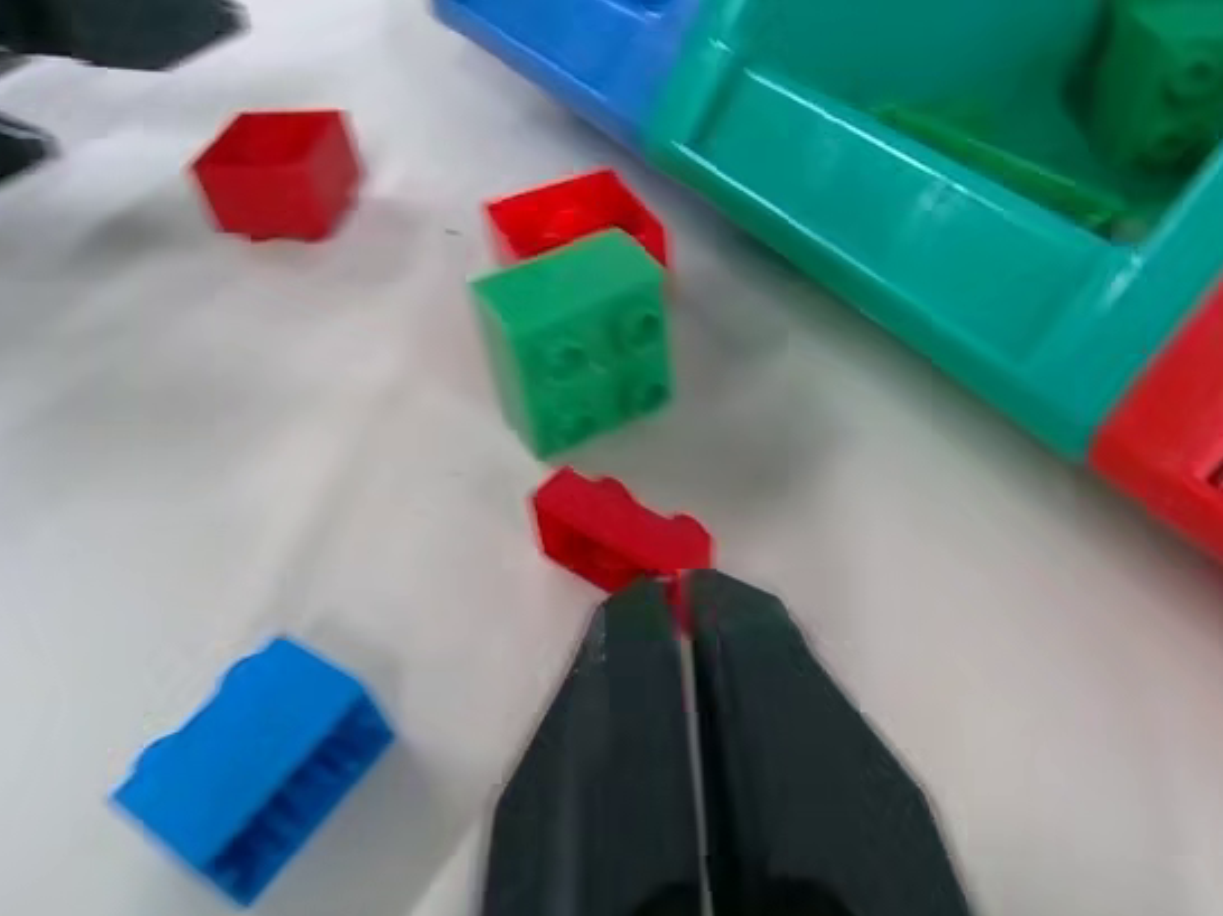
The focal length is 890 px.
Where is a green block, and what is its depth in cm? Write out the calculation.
Location: (572, 319)
Edge pixels: (550, 253), (617, 427)
Size in pixels = √((617 − 550)² + (427 − 253)²) = 186 px
Actual size ≈ 3.5 cm
Depth = focal length × actual size ÷ size in pixels = 890 × 3.5 ÷ 186 = 16.7 cm
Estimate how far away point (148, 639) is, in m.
0.15
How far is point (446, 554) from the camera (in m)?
0.16
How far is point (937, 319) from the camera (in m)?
0.14
